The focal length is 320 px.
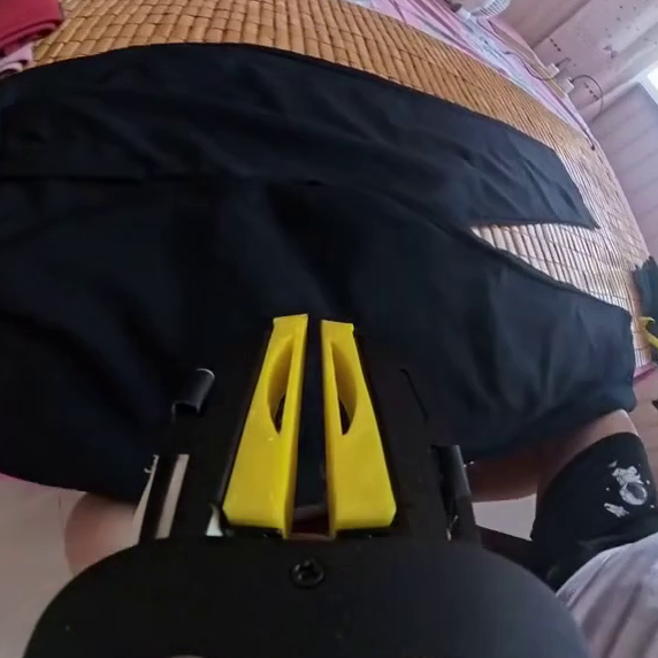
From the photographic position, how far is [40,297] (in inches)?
7.09

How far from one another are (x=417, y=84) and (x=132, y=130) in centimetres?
55.7

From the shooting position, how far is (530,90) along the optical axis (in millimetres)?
888

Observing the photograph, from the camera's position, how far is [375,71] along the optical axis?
48.8cm

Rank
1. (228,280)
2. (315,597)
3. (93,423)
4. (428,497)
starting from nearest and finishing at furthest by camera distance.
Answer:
(315,597), (428,497), (93,423), (228,280)

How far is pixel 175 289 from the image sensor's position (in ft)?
0.763

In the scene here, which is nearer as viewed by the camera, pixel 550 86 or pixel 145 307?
pixel 145 307

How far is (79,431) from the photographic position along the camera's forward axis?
7.15 inches

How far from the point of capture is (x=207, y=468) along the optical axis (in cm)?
6.7

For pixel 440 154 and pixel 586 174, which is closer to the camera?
pixel 440 154

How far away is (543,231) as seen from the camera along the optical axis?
1.753 ft

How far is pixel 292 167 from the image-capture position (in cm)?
31.4

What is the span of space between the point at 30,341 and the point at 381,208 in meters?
0.347

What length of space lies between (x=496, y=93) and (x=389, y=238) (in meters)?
0.783

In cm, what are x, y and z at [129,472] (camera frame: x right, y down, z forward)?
(-14.2, 10.4, 19.4)

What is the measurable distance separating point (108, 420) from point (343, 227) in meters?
0.265

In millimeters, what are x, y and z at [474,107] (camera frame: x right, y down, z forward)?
(339, -502, 595)

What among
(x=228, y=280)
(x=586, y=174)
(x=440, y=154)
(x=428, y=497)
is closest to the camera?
(x=428, y=497)

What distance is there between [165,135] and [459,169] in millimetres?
422

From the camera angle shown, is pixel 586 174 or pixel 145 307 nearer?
pixel 145 307

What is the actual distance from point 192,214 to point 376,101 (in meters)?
0.369

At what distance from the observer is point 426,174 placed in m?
0.407

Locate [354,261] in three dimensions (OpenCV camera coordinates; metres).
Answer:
(0.025, -0.065, 0.308)
